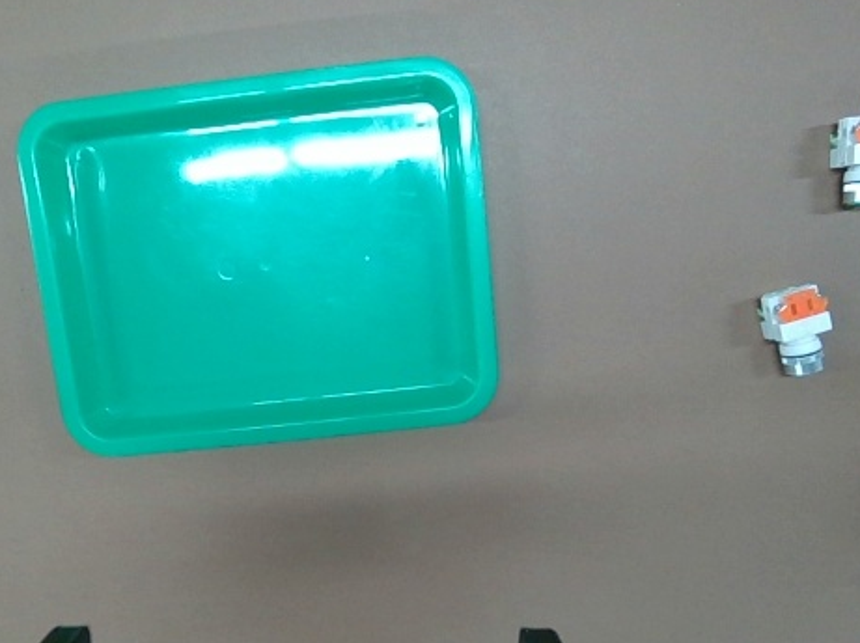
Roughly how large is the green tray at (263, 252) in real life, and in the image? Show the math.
Actual span ≈ 33.5 cm
Edge pixels: (39, 284), (488, 235)
Apparent span = √((488 - 39)² + (284 - 235)²) = 452 px
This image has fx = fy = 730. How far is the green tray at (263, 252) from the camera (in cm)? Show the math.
Depth = focal length × actual span / apparent span = 730 × 33.5 / 452 = 54.1 cm
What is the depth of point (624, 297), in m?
0.56
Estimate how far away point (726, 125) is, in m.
0.53
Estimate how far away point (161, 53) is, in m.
0.53
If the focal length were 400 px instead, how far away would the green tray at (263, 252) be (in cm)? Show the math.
Depth = focal length × actual span / apparent span = 400 × 33.5 / 452 = 29.6 cm
